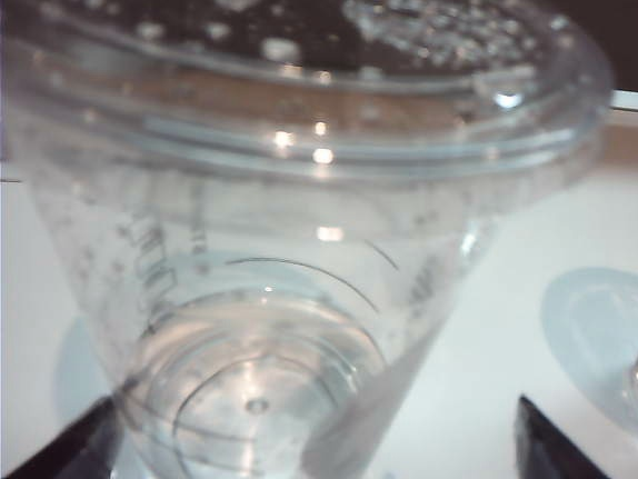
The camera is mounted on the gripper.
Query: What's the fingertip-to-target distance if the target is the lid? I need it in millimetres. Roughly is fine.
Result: 379
